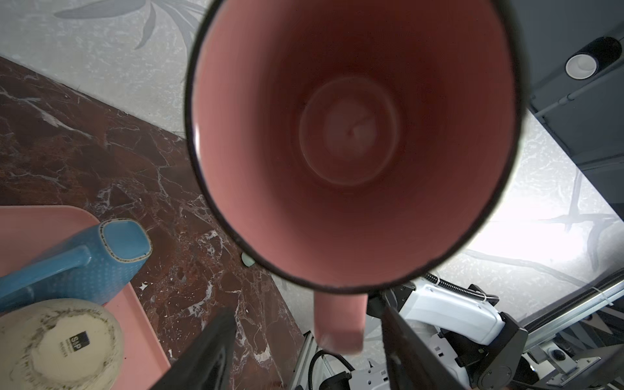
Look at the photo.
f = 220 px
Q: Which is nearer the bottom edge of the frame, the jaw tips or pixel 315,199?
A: the jaw tips
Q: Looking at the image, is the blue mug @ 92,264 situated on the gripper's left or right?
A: left
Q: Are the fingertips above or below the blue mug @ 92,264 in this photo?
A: below
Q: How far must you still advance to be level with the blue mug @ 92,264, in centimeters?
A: 9.7 centimeters
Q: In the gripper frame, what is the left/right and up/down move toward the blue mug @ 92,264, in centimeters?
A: 20.3 centimeters to the left; 5.9 centimeters down
